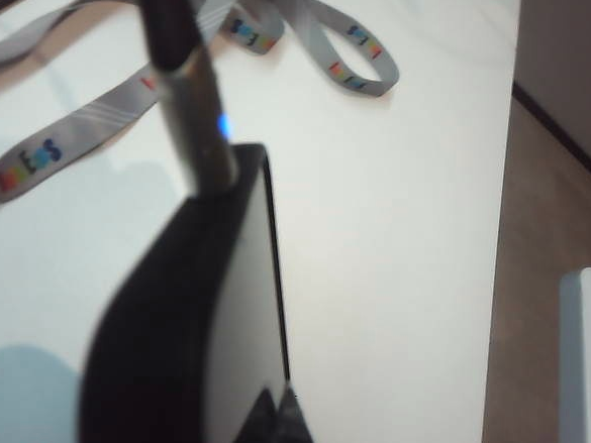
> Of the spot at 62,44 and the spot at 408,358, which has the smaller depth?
spot at 62,44
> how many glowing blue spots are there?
just one
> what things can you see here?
white table, grey lanyard, black and white device with a metal connector, brown floor
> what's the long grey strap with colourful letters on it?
it looks like a lanyard.
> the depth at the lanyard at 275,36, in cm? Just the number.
26.7
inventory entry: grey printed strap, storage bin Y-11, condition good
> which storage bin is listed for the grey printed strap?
it's listed in storage bin Y-11.
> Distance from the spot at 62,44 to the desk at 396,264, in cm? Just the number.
19.1
